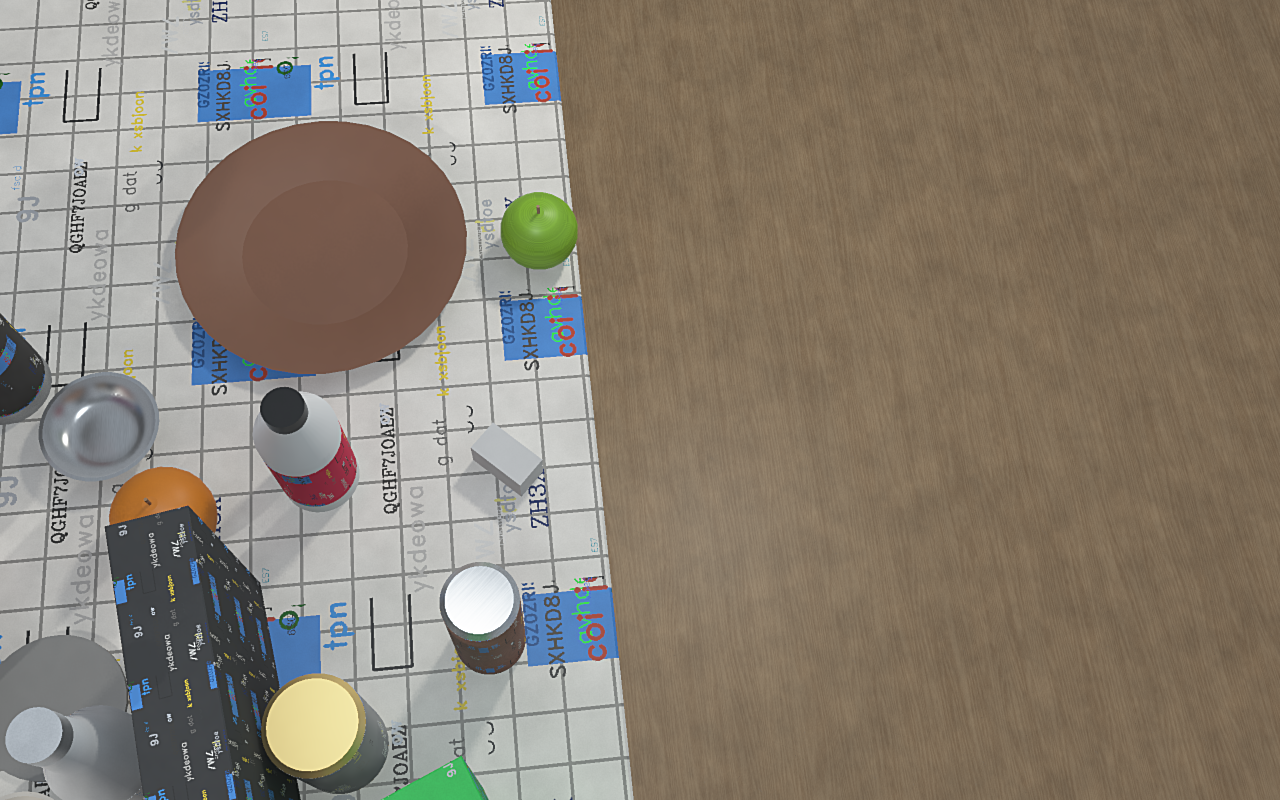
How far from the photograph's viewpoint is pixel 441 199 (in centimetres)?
107.6

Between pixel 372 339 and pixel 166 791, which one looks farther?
pixel 372 339

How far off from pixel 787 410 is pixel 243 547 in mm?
1202

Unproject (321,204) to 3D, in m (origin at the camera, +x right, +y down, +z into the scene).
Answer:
(-0.273, -0.167, 1.081)

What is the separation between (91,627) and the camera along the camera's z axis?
94.1 centimetres

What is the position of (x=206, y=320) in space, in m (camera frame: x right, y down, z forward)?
(-0.350, -0.064, 1.020)

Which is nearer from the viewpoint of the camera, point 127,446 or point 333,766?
point 333,766

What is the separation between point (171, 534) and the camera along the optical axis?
2.522 ft

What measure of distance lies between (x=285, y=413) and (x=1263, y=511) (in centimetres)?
170.3

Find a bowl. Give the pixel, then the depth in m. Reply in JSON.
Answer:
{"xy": [98, 426], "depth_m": 0.996}

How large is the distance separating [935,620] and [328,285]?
1.201m

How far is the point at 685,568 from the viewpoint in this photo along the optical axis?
6.336 feet

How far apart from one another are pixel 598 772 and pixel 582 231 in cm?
134.4

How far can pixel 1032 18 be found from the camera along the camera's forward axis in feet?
7.755

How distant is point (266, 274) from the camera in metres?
1.054

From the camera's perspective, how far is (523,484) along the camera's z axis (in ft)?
3.207

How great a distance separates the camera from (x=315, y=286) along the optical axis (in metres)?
1.052

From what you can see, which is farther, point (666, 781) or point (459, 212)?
point (666, 781)
